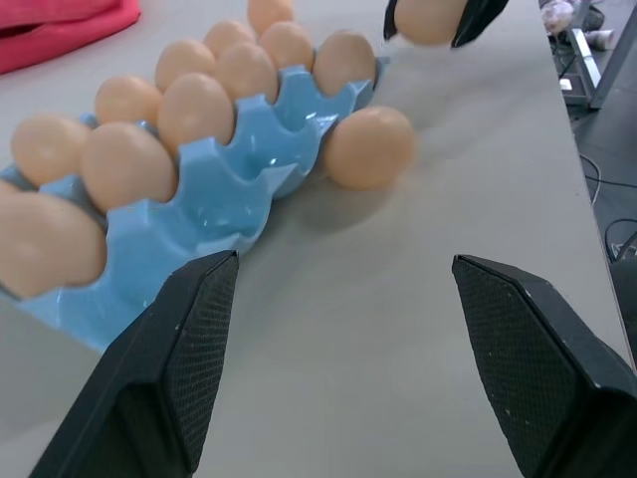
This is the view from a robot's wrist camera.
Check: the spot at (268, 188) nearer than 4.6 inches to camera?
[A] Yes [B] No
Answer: B
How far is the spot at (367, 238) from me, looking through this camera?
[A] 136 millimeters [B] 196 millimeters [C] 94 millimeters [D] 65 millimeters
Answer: B
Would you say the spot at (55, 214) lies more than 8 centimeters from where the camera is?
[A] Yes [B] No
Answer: A
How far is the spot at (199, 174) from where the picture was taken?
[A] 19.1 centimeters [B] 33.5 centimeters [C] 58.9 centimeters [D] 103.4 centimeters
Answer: A
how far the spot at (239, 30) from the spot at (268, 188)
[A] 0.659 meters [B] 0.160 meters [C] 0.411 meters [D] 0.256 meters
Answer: B
